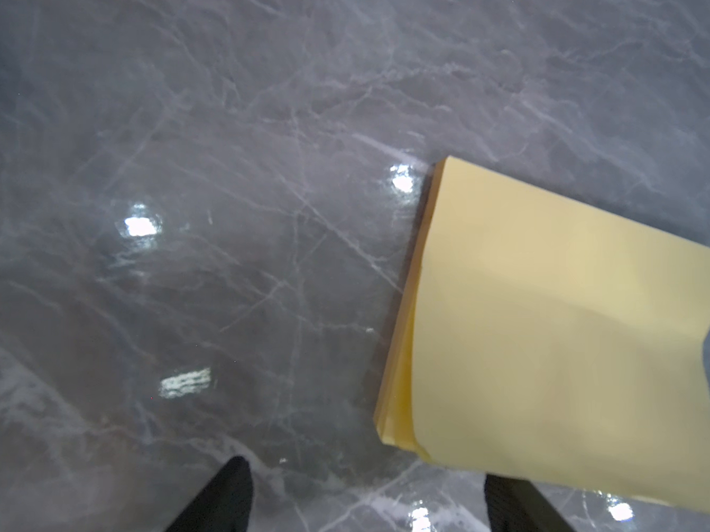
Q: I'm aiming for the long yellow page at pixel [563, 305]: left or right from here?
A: My answer: right.
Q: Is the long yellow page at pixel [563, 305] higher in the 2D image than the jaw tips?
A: Yes.
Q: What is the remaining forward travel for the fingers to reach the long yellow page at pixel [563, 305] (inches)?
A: I'd say 1.2 inches.
